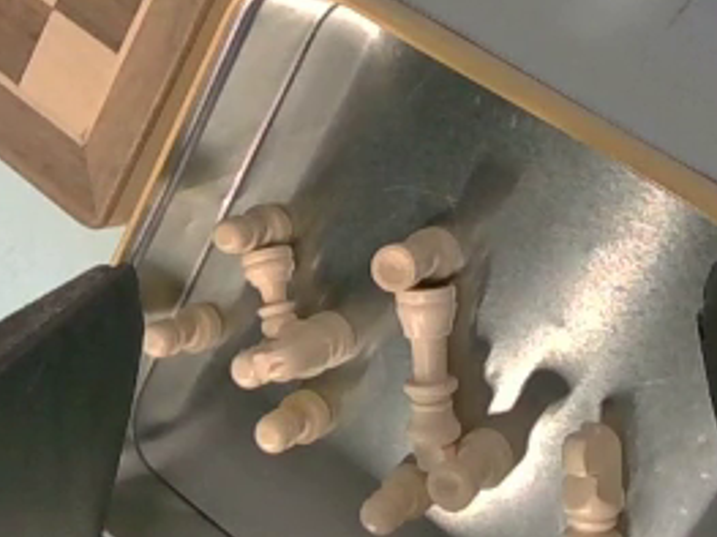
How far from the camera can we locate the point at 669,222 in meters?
0.289

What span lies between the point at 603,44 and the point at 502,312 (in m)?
0.083

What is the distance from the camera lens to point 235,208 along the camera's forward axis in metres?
0.351

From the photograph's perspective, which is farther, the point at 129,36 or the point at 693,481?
the point at 129,36

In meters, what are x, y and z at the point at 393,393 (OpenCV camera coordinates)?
(0.011, 0.038, 0.334)

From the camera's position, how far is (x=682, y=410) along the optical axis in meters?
0.294

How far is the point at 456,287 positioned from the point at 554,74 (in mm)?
69

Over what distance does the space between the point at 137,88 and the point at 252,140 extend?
0.129 feet

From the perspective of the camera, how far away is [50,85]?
0.352 m

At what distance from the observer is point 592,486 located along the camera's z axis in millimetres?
292

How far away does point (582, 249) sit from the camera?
0.989ft

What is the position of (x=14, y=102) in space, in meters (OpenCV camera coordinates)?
(-0.115, -0.056, 0.360)

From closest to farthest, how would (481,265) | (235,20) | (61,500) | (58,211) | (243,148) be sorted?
(61,500)
(235,20)
(481,265)
(243,148)
(58,211)

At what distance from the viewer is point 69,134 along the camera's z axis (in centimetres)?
35.1

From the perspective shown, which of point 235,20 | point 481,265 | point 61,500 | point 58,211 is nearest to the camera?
point 61,500

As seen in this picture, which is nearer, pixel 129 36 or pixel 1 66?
pixel 129 36

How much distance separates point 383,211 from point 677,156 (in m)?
0.090

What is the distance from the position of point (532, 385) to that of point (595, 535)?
45mm

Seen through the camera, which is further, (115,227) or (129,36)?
(115,227)

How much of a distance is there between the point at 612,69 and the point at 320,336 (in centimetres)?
11.6

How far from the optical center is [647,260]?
29.3cm

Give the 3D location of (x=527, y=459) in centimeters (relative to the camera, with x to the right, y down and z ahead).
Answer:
(5.0, 5.5, 31.7)

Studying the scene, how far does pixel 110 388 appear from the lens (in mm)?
139
